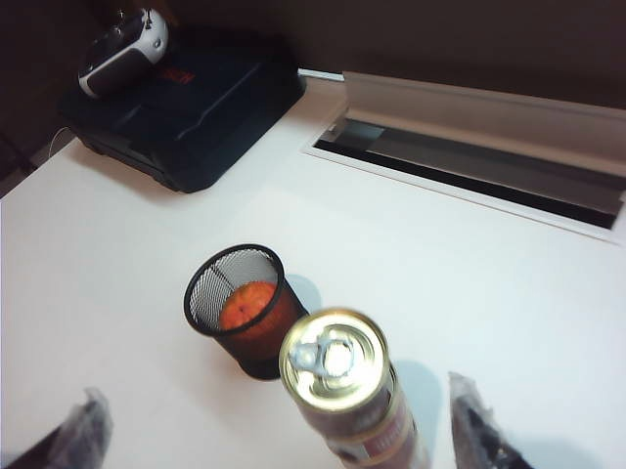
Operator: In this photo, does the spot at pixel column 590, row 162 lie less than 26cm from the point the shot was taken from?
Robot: no
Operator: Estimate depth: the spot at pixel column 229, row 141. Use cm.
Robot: 62.9cm
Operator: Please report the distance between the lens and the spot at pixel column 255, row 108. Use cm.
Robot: 64.6cm
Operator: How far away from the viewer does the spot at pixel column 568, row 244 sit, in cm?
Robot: 41.8cm
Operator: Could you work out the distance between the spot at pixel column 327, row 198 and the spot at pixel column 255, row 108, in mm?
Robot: 192mm
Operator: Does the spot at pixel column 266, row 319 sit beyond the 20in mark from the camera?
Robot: no
